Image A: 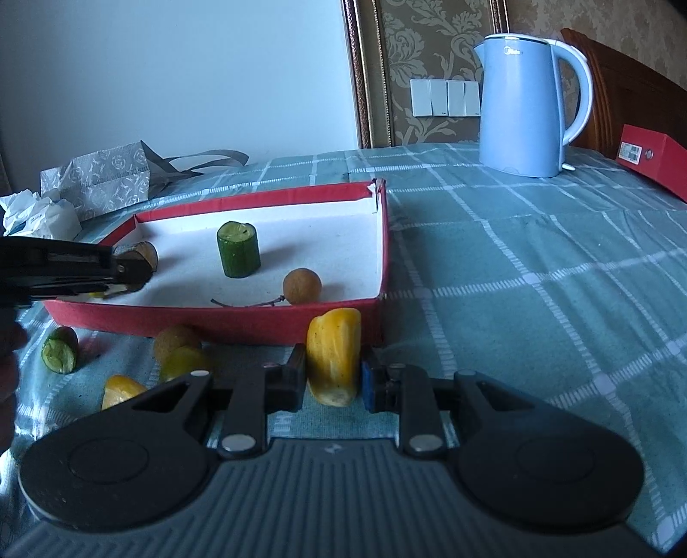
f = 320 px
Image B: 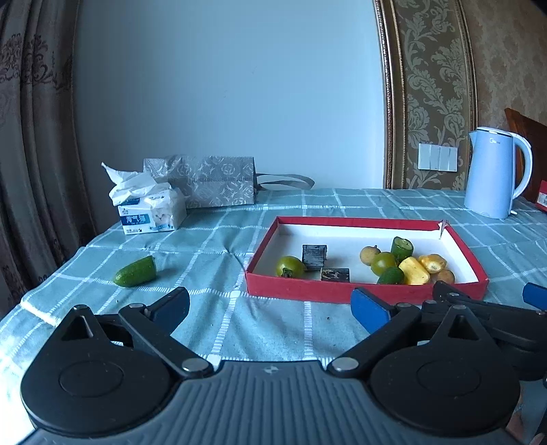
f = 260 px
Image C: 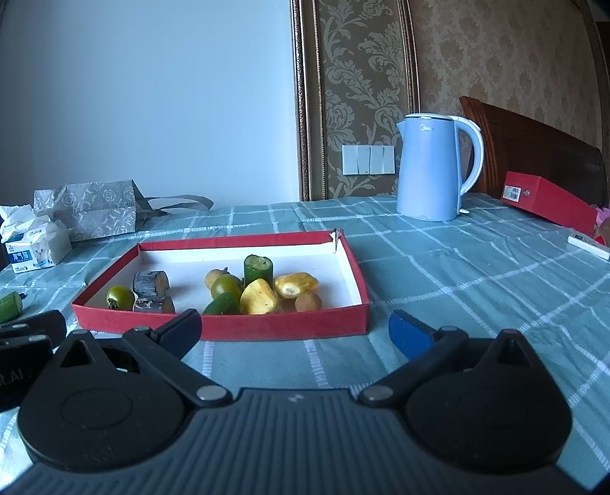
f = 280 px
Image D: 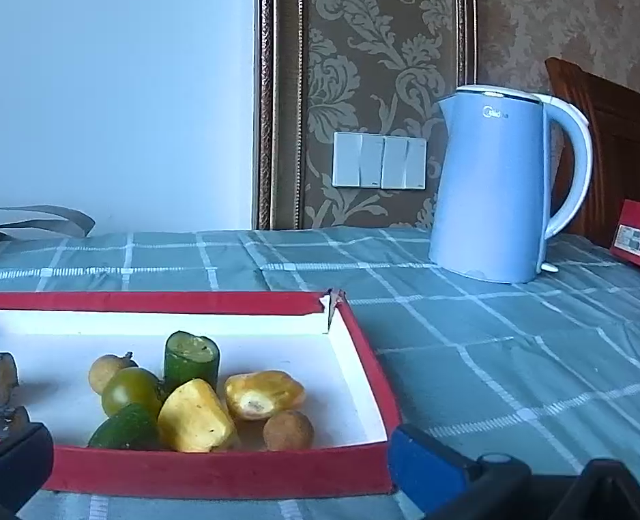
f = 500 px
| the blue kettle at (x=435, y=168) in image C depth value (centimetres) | 53.4 |
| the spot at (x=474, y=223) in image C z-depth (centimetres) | 53.3 |
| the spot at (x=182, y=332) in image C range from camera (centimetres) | 10.4 |
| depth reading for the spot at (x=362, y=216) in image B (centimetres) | 52.9 |
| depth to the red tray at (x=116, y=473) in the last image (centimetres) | 20.2 |
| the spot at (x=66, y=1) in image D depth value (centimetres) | 66.5 |
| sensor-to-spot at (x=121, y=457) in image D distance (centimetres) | 19.8 |
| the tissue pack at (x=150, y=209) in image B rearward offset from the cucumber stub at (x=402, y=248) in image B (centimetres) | 15.8 |
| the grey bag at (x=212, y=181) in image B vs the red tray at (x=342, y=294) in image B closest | red tray |
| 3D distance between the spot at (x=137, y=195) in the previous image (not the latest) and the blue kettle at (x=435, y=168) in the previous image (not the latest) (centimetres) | 64.7 |
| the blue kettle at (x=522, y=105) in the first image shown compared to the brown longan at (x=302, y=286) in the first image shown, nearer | brown longan |
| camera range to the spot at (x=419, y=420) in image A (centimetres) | 6.5 |
